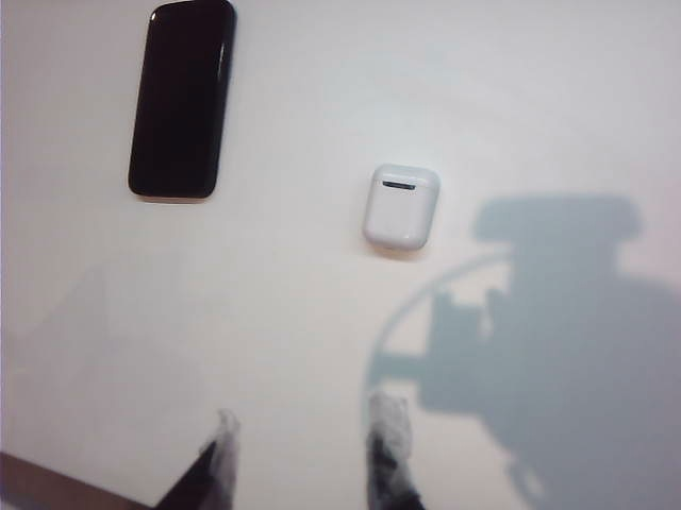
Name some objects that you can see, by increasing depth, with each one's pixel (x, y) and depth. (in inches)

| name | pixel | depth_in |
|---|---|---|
| white earbud case | [401, 204] | 12.1 |
| black smartphone | [183, 86] | 15.4 |

